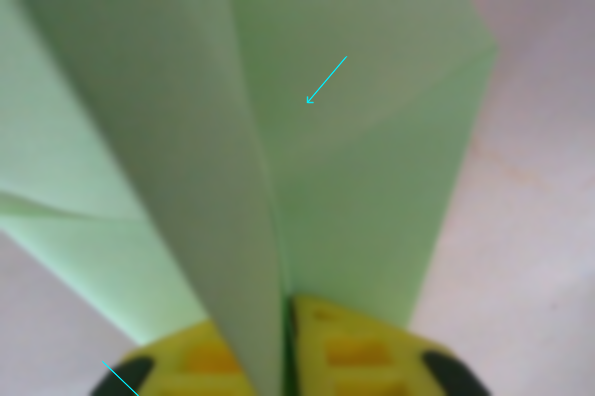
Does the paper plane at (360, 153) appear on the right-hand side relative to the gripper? yes
